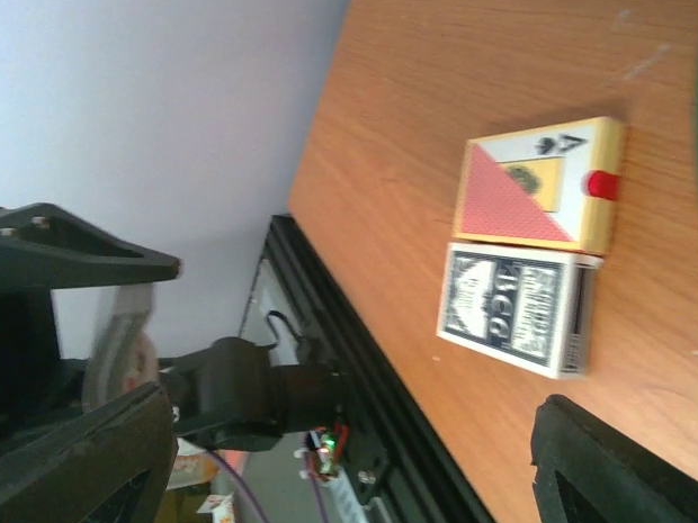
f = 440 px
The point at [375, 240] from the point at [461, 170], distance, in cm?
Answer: 11.4 cm
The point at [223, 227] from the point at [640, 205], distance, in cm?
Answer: 53.1 cm
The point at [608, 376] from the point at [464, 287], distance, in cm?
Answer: 9.2 cm
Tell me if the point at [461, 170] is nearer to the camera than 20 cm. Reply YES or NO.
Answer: NO
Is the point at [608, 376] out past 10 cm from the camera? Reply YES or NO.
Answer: YES
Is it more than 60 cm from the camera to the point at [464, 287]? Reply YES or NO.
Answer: NO
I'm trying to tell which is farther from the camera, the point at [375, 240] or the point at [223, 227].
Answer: the point at [223, 227]
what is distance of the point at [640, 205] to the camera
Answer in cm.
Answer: 20.7 cm
